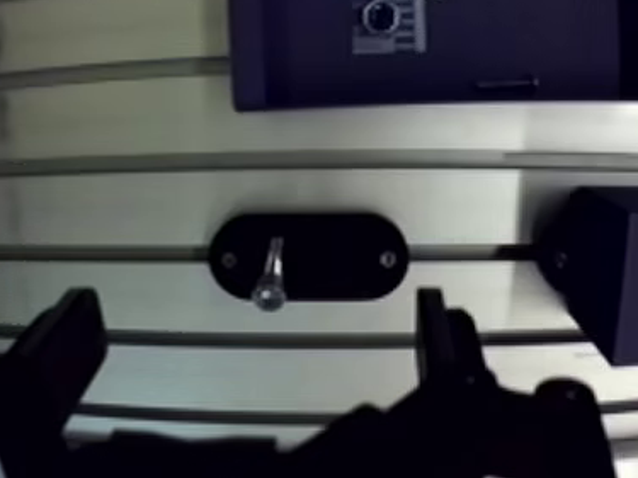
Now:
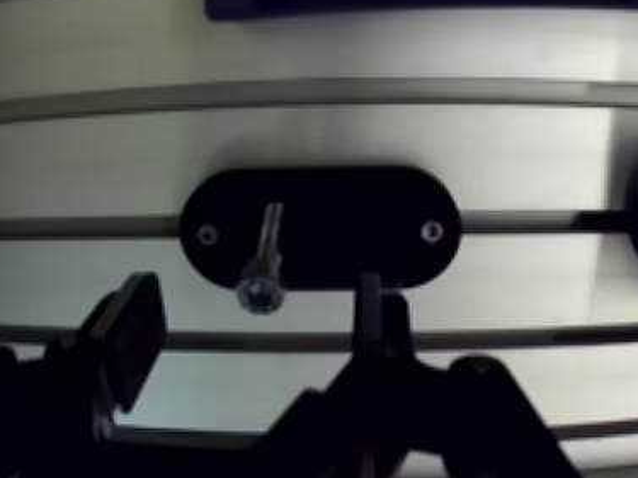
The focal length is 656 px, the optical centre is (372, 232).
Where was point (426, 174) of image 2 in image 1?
[384, 218]
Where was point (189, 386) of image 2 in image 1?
[213, 375]
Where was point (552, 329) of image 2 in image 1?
[481, 333]
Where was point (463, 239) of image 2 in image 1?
[411, 264]
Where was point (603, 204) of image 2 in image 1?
[515, 240]
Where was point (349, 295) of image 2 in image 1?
[330, 305]
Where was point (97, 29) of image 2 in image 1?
[150, 109]
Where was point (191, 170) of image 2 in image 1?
[217, 214]
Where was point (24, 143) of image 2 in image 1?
[91, 190]
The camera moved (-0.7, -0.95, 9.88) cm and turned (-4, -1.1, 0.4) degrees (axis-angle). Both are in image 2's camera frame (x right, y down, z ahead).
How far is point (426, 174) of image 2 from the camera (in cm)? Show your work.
In image 1: (384, 218)
Lens distortion: small
Without the rotation = (384, 218) rotated by (4, 1.1, -0.4) degrees = (396, 172)
Disparity in x = 396 - 426 = -30 px
Pixels from centre = 396 - 372 = 24 px
Depth = (focal length * move right - pixels from centre * move ahead) / disparity = (656 * (-0.7) - 24 * 9.88) / (-30) = (-459.2 - 237.12) / (-30) = -696.32 / (-30) = 23.2 cm
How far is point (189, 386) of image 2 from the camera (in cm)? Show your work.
In image 1: (213, 375)
Lens distortion: too large to triangulate
Depth by eye: about 26.8 cm
